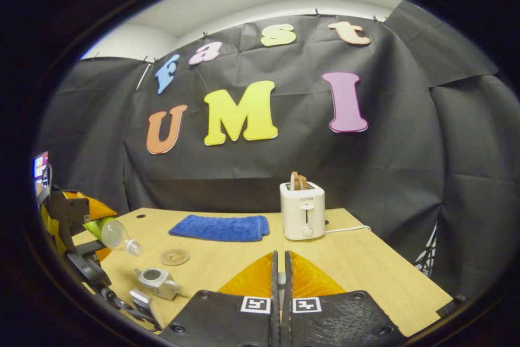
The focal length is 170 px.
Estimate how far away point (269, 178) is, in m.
0.700
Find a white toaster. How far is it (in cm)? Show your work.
Position in the image: (302, 202)
Edge pixels: (281, 212), (324, 209)
Size in pixels = sqrt((324 - 281)**2 + (212 - 209)**2) = 43 px
Physical size ~ 11.8 cm
Depth = focal length * physical size / size in pixels = 170 * 11.8 / 43 = 46.7 cm
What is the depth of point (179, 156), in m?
0.755
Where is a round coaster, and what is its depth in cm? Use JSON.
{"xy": [176, 256], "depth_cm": 38.5}
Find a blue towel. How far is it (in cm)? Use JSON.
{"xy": [209, 228], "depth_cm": 57.6}
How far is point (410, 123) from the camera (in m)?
0.485
